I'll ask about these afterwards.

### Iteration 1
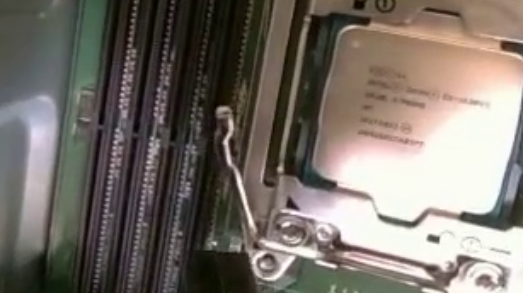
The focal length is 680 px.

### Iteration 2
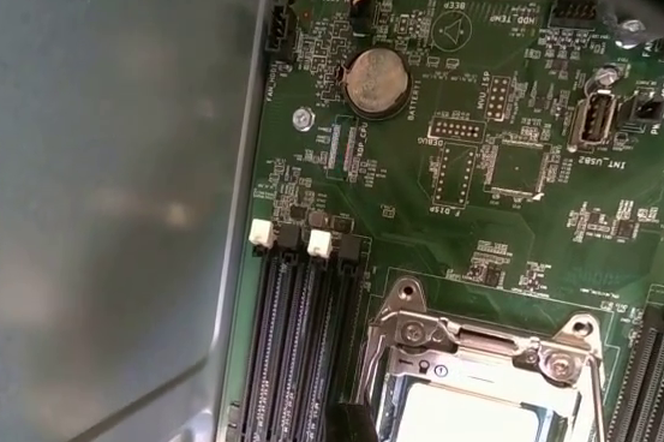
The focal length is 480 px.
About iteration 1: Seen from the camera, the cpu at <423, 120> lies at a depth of 15.5 centimeters.
